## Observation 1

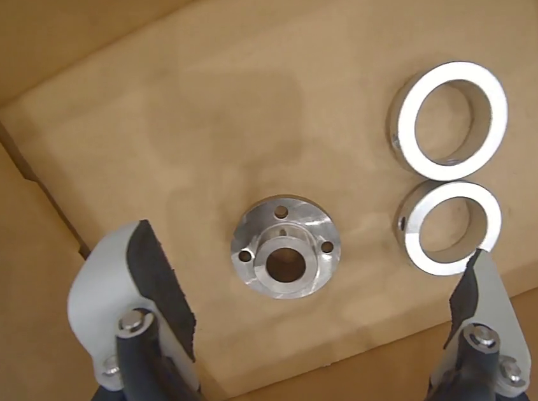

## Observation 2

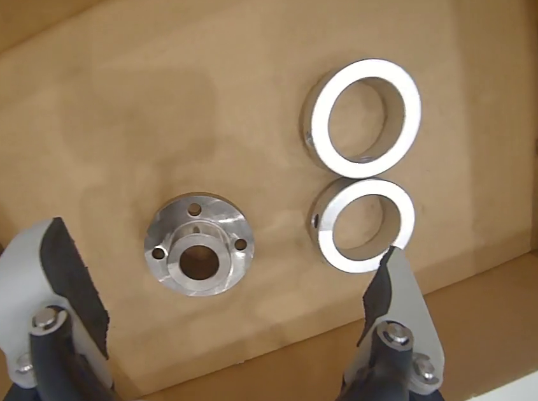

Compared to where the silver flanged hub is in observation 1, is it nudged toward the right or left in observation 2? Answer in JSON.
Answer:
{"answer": "left"}
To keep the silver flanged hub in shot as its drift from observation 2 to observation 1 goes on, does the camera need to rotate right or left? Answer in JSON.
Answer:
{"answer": "right"}
